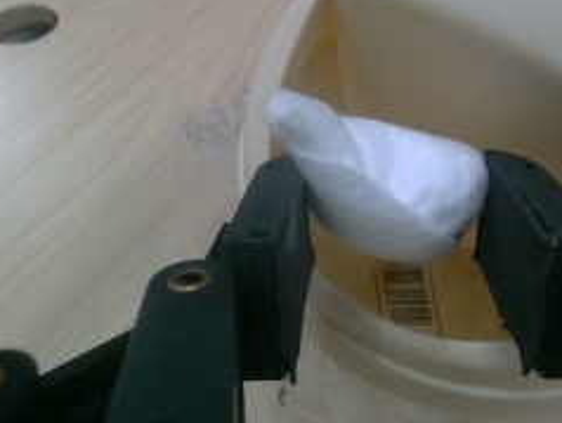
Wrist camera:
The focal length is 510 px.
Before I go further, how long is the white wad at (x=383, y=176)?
~3.5 cm

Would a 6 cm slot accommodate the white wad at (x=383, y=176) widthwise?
yes

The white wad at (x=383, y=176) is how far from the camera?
~9.4 cm

